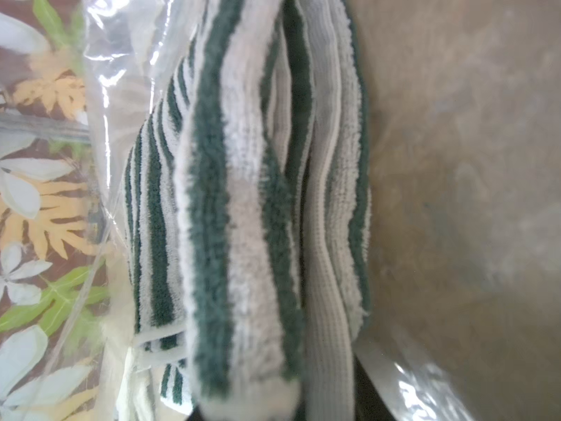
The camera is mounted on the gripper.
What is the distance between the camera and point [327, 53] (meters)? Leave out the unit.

0.092

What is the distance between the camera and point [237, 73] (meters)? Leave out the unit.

0.061

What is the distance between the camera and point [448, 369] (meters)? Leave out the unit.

0.082

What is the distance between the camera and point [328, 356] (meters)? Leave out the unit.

0.066

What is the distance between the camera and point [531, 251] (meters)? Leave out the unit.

0.065

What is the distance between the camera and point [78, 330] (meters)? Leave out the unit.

0.612

